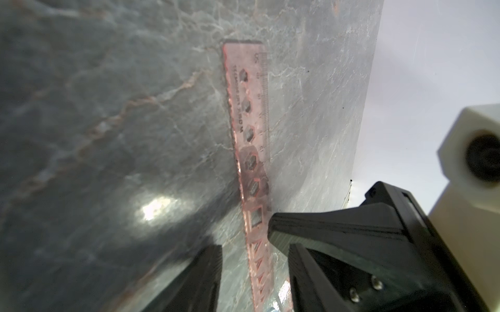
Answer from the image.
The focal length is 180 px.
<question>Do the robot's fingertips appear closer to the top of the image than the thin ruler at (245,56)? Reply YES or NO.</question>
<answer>NO</answer>
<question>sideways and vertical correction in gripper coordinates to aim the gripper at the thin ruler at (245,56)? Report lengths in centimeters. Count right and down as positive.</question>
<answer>[-0.3, -8.9]</answer>
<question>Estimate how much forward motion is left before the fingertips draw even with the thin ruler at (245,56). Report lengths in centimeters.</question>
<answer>3.5</answer>
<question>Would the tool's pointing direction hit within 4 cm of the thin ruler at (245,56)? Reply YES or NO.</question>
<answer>NO</answer>
